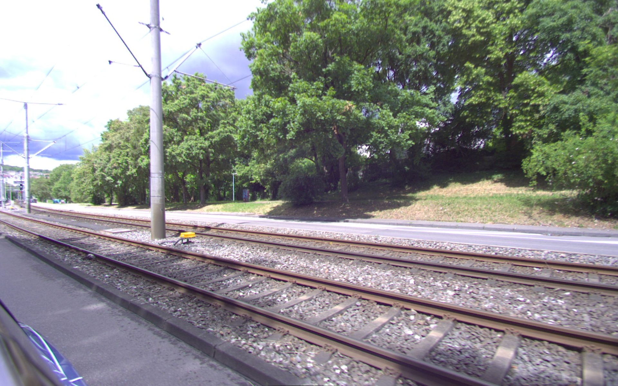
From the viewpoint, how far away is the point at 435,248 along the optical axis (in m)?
8.07

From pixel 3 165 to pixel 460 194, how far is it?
2697 inches

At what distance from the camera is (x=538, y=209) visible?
13696mm

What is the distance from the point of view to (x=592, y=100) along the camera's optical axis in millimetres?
16193

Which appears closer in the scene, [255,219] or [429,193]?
[255,219]

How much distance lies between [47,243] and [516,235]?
53.3ft

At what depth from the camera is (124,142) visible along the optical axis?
121 feet

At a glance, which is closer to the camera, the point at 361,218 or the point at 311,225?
the point at 311,225

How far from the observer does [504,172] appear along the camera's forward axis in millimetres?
23650

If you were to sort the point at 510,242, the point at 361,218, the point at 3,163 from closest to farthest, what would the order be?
the point at 510,242 → the point at 361,218 → the point at 3,163

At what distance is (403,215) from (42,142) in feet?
117

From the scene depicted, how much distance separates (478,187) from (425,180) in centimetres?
426

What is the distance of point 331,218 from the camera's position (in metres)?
18.8

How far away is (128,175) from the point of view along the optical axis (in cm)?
3503

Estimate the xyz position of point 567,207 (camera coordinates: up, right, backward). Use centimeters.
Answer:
(-62, 1075, -1312)

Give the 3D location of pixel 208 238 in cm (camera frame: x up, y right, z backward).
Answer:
(-155, -328, -1103)

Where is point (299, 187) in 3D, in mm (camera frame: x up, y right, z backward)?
(279, -328, -22451)

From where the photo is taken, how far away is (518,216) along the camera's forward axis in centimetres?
1362

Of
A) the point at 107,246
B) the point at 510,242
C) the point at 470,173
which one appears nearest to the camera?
the point at 510,242

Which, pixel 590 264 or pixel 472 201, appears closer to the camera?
pixel 590 264

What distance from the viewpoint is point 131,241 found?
33.6ft

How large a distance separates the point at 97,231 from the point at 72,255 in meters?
6.79

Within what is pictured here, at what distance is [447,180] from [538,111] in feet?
25.5
